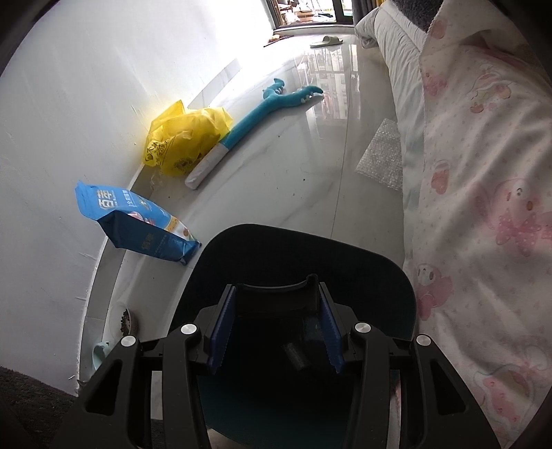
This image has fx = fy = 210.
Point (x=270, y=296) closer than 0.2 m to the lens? yes
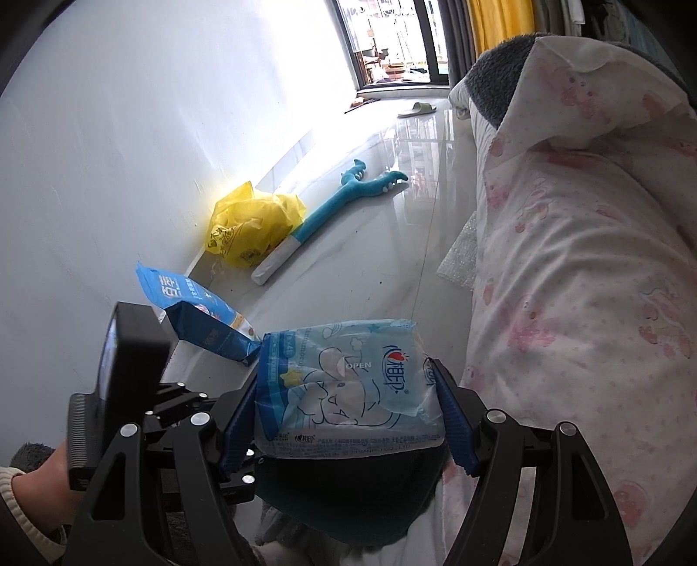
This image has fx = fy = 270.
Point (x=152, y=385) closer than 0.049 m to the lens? no
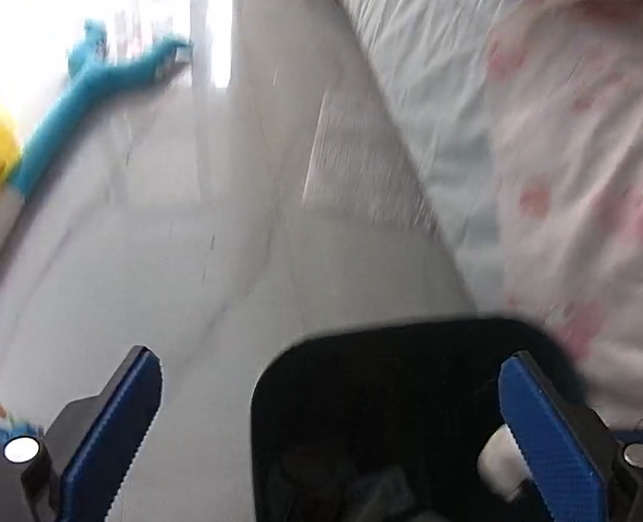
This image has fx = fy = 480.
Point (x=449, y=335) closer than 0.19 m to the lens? no
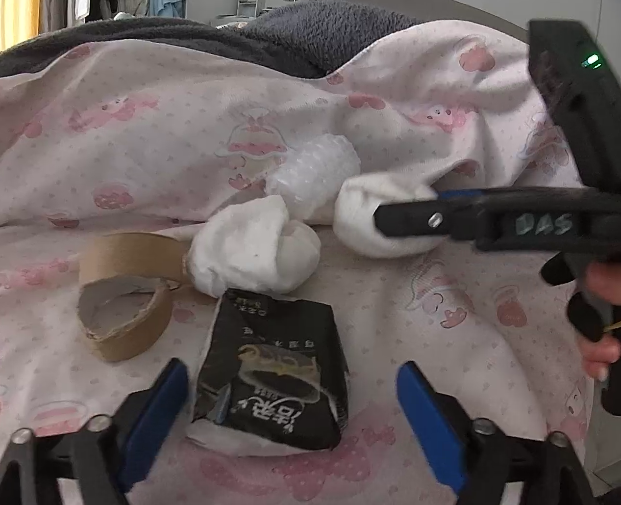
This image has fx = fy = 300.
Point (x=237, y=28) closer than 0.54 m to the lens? yes
